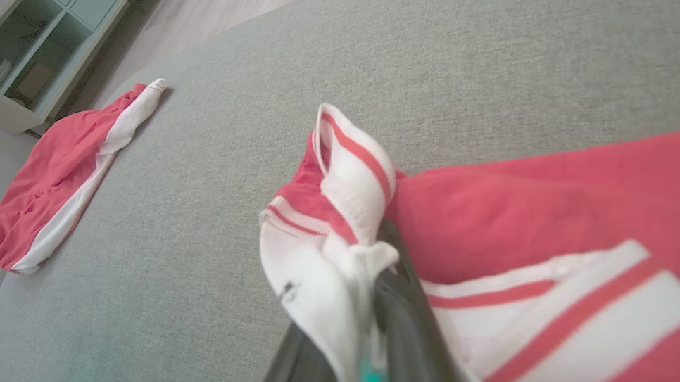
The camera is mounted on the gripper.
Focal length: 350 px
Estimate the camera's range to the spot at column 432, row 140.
18.9 cm
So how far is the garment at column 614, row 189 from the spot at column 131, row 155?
42.6 cm
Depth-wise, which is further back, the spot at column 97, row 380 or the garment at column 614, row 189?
the spot at column 97, row 380
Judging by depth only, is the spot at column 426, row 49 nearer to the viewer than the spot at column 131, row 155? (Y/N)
Y
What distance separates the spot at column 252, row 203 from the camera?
24.4 cm
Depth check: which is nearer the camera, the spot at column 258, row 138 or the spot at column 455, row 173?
the spot at column 455, row 173
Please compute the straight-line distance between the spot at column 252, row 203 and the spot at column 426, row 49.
15.5 cm
